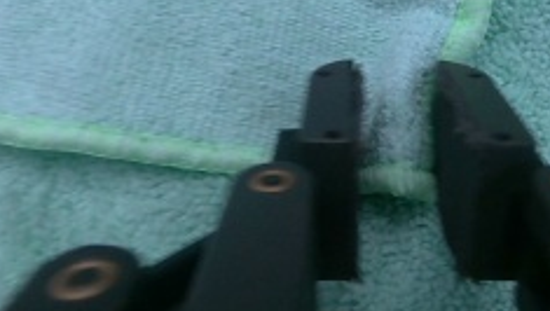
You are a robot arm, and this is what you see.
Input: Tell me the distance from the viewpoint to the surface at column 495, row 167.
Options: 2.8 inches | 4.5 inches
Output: 2.8 inches
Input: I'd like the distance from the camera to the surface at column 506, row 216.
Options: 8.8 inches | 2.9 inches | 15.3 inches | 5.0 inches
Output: 2.9 inches
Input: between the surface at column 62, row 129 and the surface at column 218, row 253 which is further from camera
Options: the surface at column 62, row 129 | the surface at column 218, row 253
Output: the surface at column 62, row 129
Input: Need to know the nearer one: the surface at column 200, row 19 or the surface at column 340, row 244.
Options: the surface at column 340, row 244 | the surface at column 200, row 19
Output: the surface at column 340, row 244
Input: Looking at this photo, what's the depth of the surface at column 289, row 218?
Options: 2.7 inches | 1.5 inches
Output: 2.7 inches
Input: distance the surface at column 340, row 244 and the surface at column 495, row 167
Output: 1.0 inches.
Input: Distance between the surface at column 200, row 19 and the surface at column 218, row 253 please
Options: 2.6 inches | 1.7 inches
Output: 2.6 inches
